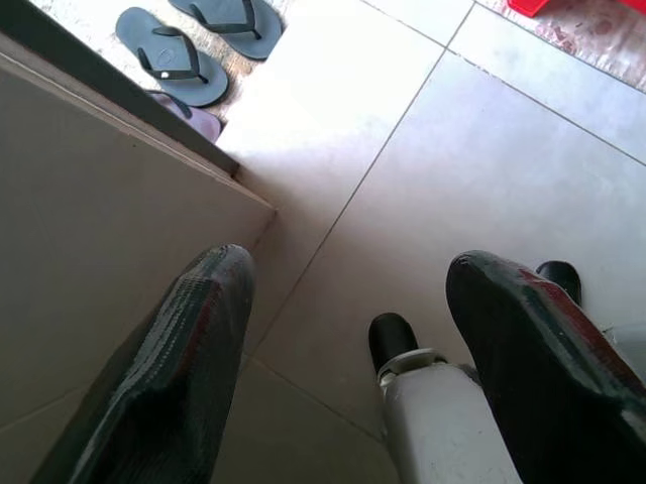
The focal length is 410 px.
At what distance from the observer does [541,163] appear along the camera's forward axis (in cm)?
64.4

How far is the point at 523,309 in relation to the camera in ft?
0.234

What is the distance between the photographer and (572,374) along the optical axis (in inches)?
2.39

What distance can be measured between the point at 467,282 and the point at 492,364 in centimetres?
1.9

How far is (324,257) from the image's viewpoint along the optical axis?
0.670 meters

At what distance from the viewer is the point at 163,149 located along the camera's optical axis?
30.3cm

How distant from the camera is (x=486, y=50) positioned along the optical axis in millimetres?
649

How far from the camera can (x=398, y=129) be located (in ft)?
2.165

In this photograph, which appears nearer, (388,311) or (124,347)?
(124,347)

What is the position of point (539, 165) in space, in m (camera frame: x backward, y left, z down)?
(-0.644, -0.333, -0.123)

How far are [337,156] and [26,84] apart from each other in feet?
1.683

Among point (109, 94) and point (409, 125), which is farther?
point (409, 125)

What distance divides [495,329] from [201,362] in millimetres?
56

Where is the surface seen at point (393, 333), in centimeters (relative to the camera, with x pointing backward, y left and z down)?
(-62.7, -10.0, 13.7)

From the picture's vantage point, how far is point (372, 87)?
662mm

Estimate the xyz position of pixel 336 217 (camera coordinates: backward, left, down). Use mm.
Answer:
(-668, -15, -42)

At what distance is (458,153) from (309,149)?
0.239 metres

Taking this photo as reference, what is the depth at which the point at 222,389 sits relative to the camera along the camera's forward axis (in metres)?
0.077

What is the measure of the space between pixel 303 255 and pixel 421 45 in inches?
15.29

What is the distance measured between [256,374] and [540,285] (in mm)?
660

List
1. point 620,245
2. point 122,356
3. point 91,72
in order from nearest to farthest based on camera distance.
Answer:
1. point 122,356
2. point 91,72
3. point 620,245

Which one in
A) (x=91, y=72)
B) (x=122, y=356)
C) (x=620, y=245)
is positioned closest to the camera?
(x=122, y=356)

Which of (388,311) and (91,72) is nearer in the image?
(91,72)
